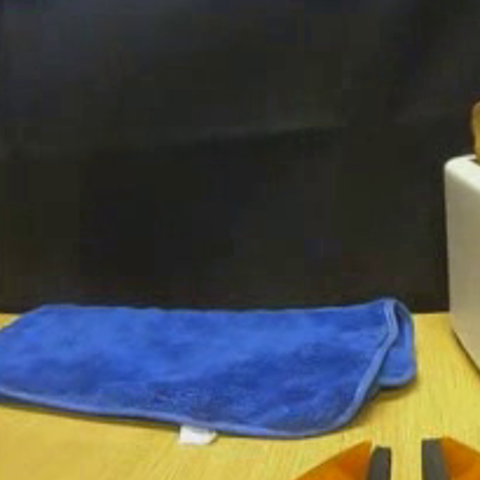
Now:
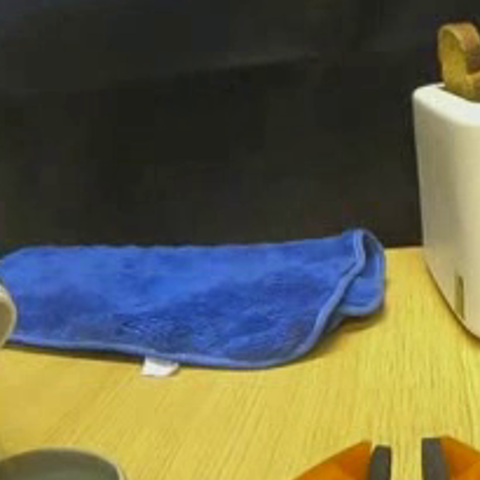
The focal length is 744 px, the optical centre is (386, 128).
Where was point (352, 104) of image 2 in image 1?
[381, 172]
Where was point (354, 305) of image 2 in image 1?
[391, 376]
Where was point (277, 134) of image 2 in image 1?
[304, 199]
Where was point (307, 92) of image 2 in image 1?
[336, 158]
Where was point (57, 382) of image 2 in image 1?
[94, 449]
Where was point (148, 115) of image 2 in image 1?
[173, 177]
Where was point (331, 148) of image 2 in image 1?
[359, 216]
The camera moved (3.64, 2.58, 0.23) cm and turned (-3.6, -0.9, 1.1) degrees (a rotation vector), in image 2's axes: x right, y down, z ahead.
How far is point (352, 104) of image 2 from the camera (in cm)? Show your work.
In image 1: (381, 172)
Lens distortion: too large to triangulate
Depth by eye ≈ 66.2 cm
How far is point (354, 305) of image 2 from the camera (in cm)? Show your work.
In image 1: (391, 376)
Lens distortion: too large to triangulate
Depth by eye ≈ 50.4 cm
